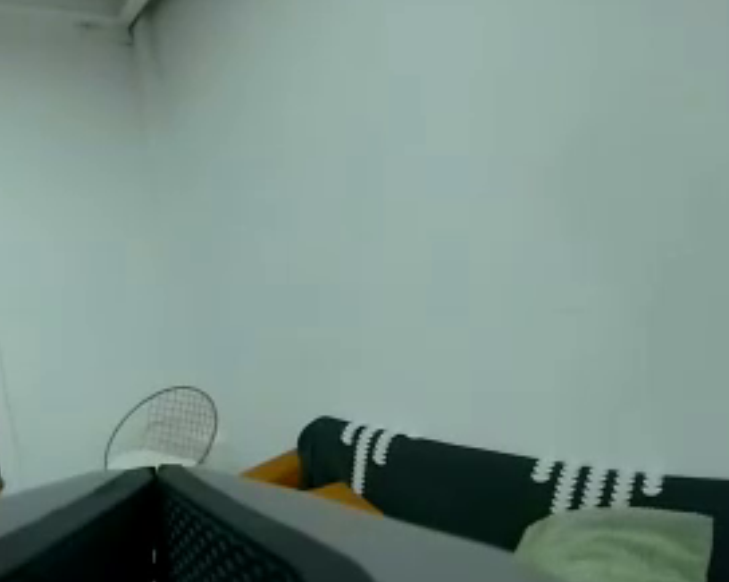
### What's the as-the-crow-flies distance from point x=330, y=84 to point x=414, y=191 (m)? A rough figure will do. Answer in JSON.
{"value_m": 0.5}

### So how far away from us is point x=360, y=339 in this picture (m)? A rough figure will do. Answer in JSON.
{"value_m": 1.5}

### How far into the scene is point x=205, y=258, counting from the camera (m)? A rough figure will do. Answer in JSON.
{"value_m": 1.9}

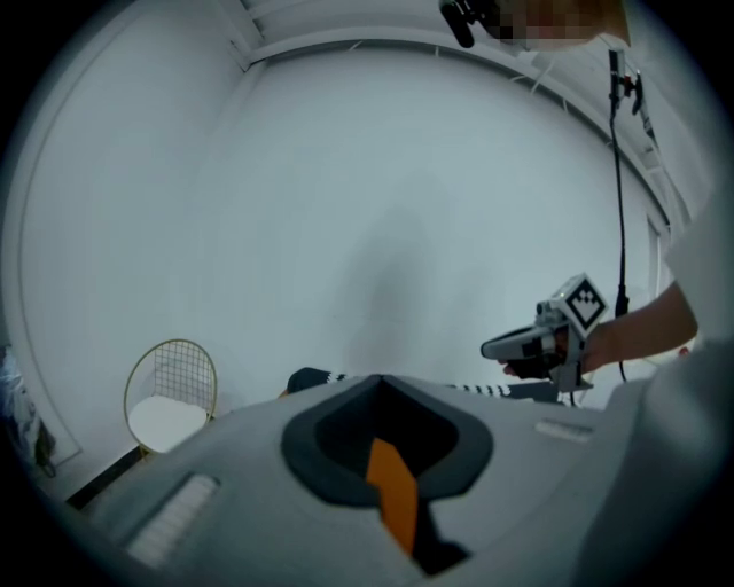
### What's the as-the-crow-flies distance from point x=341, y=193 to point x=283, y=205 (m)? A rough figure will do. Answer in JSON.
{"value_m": 0.3}

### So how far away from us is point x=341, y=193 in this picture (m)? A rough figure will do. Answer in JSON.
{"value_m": 0.7}

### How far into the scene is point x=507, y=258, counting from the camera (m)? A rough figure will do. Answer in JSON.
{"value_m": 0.7}

